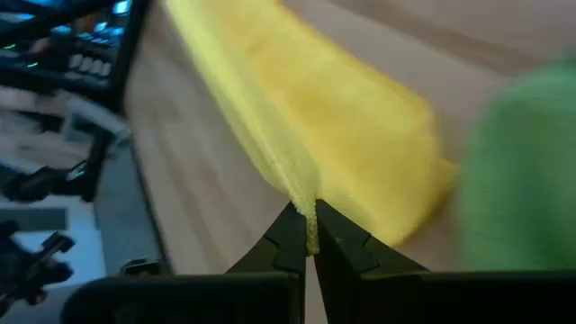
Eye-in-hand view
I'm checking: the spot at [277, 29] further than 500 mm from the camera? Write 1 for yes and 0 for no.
0

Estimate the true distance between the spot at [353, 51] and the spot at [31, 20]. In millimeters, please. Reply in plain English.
The Euclidean distance from the spot at [353, 51] to the spot at [31, 20] measures 557 mm.

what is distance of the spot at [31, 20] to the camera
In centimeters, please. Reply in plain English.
From the lens, the spot at [31, 20] is about 46.8 cm away.

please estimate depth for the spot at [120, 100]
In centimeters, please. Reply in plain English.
The range from the camera to the spot at [120, 100] is 59.7 cm.

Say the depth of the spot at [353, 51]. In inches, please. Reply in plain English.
The distance from the camera to the spot at [353, 51] is 7.4 in.

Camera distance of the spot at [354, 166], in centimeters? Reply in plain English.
The spot at [354, 166] appears at a camera distance of 17.1 cm.

